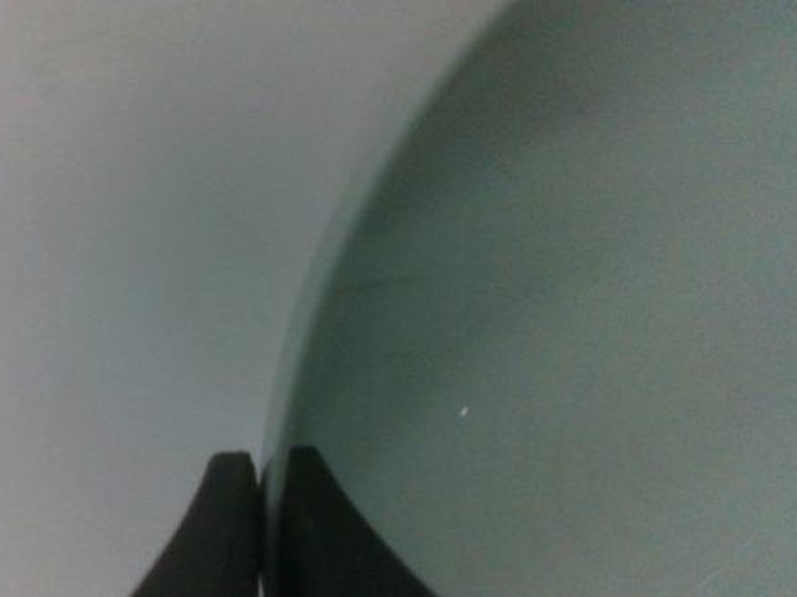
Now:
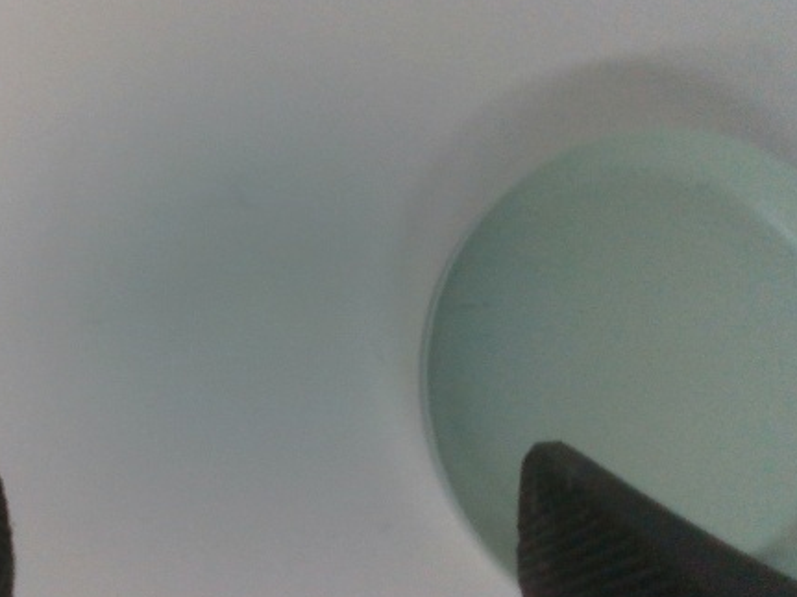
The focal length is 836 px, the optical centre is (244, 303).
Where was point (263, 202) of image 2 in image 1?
[109, 80]
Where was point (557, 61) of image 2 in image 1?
out of view
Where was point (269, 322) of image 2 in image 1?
[123, 259]
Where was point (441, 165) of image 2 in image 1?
[363, 25]
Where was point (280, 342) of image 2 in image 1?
[141, 288]
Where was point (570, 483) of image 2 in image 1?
on the gripper
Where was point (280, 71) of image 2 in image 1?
out of view
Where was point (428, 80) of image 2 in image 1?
out of view
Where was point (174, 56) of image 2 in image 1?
out of view
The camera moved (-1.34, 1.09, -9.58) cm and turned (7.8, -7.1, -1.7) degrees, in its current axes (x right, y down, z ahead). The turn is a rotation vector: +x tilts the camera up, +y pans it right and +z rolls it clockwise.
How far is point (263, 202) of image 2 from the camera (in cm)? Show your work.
Same point in image 1: (109, 80)
Lens distortion: small
Without the rotation = (109, 80) rotated by (-7.8, 7.1, 1.7) degrees = (221, 198)
Shift in x = 221 − 263 = -42 px
Pixels from centre = 221 − 244 = -23 px
Depth = (focal length × move right − pixels from centre × move ahead) / shift = (836 × (-1.34) − (-23) × (-9.58)) / (-42) = (-1120.24 − 220.34) / (-42) = -1340.58 / (-42) = 31.9 cm
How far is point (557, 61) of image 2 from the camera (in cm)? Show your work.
Same point in image 1: out of view, so can't triangulate
Estimated depth ≈ 34.8 cm
